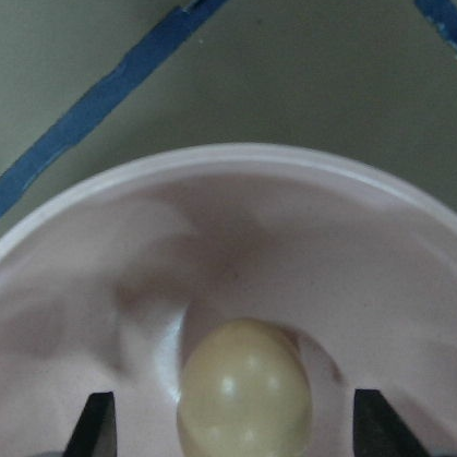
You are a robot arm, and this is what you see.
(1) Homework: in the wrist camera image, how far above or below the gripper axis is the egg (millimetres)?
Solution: It's 6 millimetres up.
